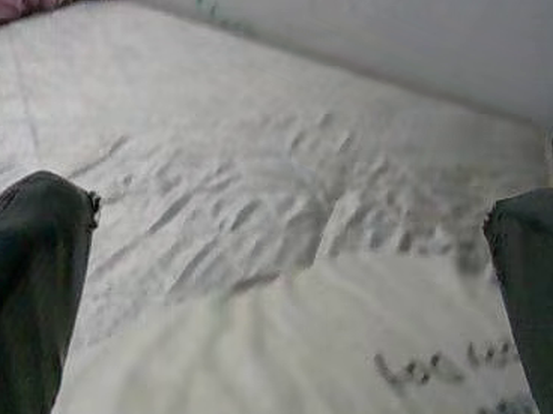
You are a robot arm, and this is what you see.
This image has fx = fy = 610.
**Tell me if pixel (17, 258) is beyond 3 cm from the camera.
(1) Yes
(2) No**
1

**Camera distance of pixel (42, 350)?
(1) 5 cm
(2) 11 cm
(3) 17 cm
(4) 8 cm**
4

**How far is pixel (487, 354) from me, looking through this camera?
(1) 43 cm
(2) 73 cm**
1

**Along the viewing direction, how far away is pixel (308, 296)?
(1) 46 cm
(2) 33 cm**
1

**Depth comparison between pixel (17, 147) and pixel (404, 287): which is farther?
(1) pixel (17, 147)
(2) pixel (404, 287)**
1

